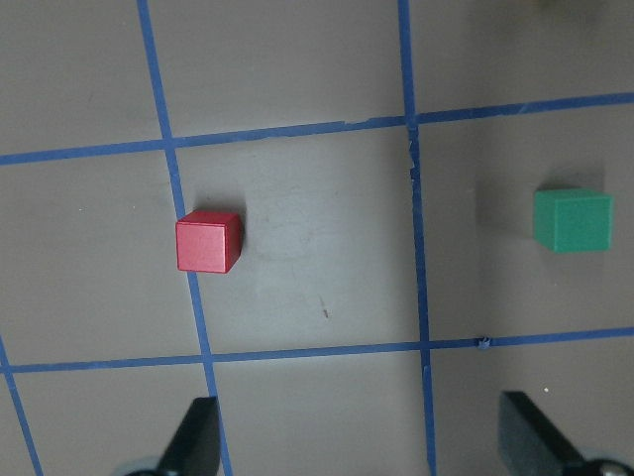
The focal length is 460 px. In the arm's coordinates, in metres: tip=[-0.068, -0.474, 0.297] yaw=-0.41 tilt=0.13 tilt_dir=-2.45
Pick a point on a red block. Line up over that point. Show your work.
Red block: pixel (208, 235)
Where the gripper would land: (351, 226)
Gap right in the image: about -0.132 m
Gap up in the image: about 0.004 m
Image right, in the arm's axes = (cos(yaw), sin(yaw)) = (cos(-0.41), sin(-0.41)) = (0.917, -0.399)
Image up, in the arm's axes = (-sin(yaw), cos(yaw)) = (0.399, 0.917)
Move = gap right * image right + gap up * image up = -0.132 * (0.917, -0.399) + 0.004 * (0.399, 0.917) = (-0.119, 0.056) m
Target = tip + move = (-0.068, -0.474) + (-0.119, 0.056) = (-0.187, -0.418) m
Length of the move = sqrt((-0.119)^2 + 0.056^2) = 0.132 m
Lined up before moving (within 0.02 m)? 0.132 >= 0.02, so no
